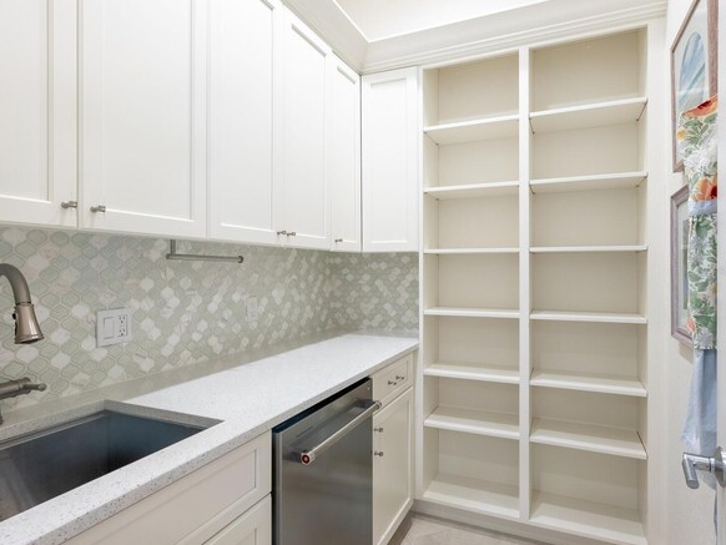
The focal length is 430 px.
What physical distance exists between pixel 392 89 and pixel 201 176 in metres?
1.37

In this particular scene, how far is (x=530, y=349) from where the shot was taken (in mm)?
2106

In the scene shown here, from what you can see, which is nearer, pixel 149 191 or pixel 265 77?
pixel 149 191

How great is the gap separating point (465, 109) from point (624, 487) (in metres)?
2.17

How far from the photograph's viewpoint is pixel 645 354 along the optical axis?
75.9 inches

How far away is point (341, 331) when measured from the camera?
2657mm

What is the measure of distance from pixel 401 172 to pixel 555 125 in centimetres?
81

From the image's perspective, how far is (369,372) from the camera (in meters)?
1.71

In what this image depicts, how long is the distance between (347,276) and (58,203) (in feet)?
6.12

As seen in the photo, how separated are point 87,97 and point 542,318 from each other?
6.21ft

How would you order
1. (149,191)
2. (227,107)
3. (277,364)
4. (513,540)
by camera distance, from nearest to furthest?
(149,191)
(227,107)
(277,364)
(513,540)

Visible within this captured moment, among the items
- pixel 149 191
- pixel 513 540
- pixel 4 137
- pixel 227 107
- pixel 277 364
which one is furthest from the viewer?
pixel 513 540

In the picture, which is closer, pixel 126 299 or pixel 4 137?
pixel 4 137

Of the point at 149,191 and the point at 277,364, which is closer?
the point at 149,191

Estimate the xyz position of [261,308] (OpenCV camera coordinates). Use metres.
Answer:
(-0.50, 0.18, 2.13)

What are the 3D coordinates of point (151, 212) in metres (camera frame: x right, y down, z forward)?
(-0.58, -0.16, 1.18)

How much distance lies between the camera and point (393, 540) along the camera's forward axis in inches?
82.4

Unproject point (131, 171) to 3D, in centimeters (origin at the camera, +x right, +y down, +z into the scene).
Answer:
(-60, -26, 113)

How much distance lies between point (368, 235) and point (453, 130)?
705 millimetres

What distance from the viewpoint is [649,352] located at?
1.86 meters

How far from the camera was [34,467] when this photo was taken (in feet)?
3.60

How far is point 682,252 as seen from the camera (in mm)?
1493

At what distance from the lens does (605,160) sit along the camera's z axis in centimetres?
217
